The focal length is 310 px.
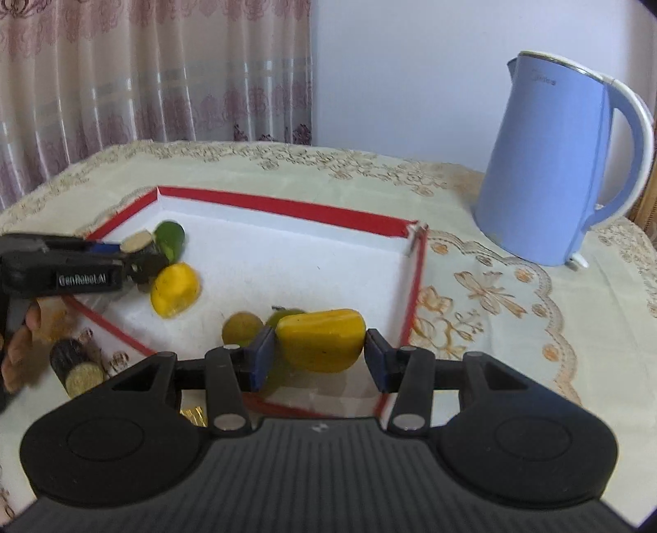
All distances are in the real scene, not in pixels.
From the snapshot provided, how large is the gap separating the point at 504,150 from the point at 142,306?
401 mm

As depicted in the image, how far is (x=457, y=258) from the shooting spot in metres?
0.289

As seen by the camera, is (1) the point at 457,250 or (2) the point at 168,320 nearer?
(2) the point at 168,320

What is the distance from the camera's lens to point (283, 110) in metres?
1.190

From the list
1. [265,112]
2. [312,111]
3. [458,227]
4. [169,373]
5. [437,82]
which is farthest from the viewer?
[312,111]

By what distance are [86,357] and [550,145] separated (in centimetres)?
44.4

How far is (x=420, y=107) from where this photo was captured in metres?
0.917

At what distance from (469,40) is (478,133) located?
0.309 m

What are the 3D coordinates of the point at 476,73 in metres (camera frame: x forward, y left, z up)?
(0.713, -0.478, 0.572)

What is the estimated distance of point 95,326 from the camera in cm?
20.8

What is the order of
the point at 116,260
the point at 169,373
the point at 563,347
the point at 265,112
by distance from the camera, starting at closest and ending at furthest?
the point at 169,373 → the point at 116,260 → the point at 563,347 → the point at 265,112

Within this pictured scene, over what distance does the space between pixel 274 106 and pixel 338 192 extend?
95.3 centimetres

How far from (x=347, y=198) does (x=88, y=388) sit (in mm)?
347

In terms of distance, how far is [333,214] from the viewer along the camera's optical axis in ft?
0.952

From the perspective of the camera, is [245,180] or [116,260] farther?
[245,180]

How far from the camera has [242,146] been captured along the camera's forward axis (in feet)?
1.832

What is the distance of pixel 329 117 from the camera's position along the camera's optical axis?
1.202 meters

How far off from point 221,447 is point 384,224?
0.824ft

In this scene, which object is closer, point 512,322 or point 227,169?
point 512,322

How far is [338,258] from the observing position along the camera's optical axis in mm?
281

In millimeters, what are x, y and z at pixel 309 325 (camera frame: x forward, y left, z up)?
(136, 4, -29)

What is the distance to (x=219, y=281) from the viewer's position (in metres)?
0.257

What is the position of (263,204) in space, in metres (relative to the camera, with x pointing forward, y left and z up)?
(0.310, 0.059, 0.058)
